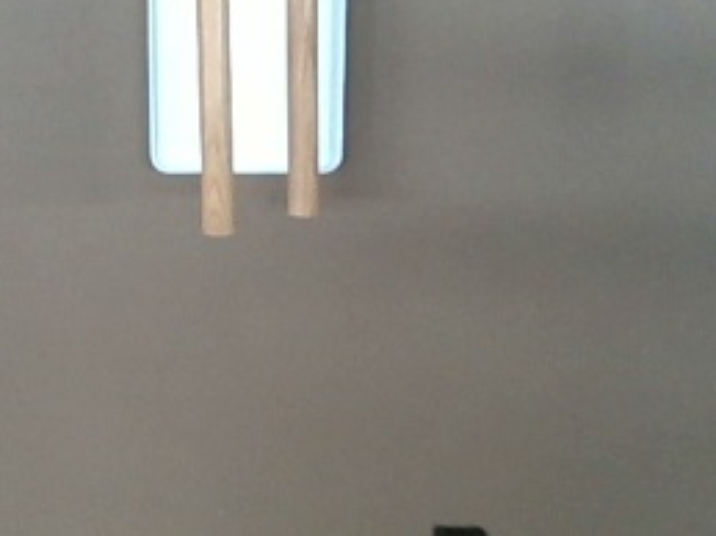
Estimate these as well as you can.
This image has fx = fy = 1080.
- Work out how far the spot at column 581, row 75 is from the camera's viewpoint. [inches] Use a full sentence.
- Along the camera's viewing axis, the spot at column 581, row 75 is 23.7 inches out.
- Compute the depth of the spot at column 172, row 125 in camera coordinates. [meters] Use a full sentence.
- The spot at column 172, row 125 lies at roughly 0.579 meters from the camera.
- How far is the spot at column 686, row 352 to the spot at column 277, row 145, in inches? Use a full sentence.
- A string stretched from the spot at column 686, row 352 to the spot at column 277, row 145 would measure 10.5 inches.
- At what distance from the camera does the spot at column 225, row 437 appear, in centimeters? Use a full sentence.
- The z-distance from the camera to the spot at column 225, row 437 is 64.5 centimeters.
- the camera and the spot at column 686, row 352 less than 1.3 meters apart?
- yes
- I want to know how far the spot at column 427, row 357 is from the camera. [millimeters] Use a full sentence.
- The distance from the camera to the spot at column 427, row 357 is 642 millimeters.
